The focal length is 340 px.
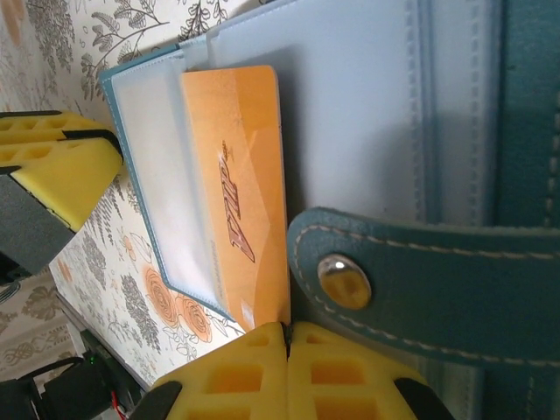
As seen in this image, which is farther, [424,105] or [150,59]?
[150,59]

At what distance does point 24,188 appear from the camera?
5.24 inches

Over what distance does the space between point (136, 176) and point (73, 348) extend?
681mm

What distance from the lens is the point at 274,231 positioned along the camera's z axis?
0.087 m

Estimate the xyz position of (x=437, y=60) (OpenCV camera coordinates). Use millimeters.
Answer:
(26, -25, 57)

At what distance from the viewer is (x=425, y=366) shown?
0.073 metres

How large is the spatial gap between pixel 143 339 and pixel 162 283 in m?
0.100

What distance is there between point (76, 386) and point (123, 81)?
383mm

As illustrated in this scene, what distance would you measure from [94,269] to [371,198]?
0.319 meters

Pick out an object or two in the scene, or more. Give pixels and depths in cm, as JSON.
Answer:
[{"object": "orange credit card", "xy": [241, 192], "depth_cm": 9.1}]

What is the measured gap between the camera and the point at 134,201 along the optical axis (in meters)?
0.188

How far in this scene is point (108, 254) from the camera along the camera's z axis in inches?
10.39

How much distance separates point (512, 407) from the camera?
0.225 feet

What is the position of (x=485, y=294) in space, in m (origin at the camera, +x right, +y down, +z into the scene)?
(0.030, 0.012, 0.049)

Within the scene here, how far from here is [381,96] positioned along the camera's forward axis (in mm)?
66

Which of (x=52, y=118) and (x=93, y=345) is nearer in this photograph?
(x=52, y=118)

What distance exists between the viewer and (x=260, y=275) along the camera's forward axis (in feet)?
0.320

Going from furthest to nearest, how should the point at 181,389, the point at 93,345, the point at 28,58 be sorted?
the point at 93,345 → the point at 28,58 → the point at 181,389
